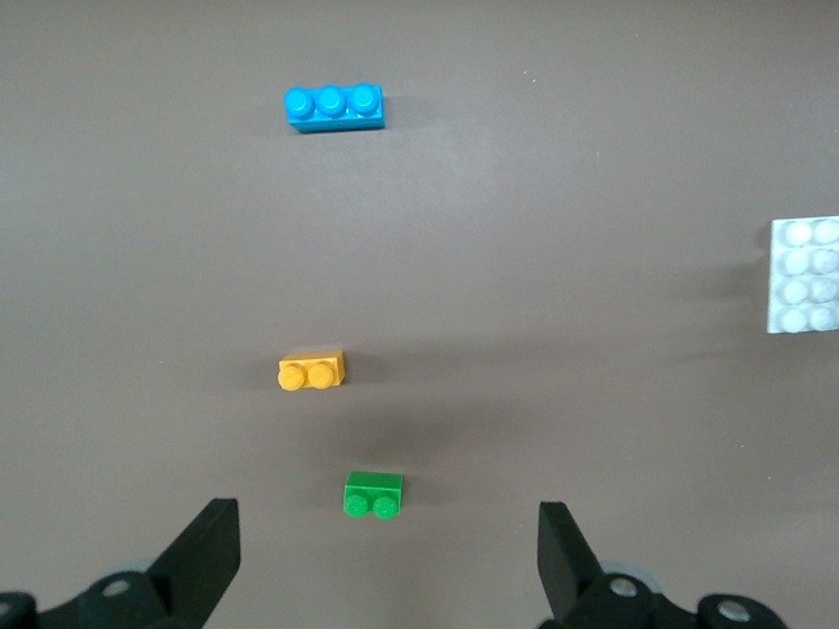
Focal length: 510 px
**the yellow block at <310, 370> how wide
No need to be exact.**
Looks like 38 mm.

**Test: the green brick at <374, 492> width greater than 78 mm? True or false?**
false

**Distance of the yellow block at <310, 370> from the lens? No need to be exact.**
536 mm, roughly.

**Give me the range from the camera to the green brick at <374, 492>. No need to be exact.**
Estimated at 565 mm.

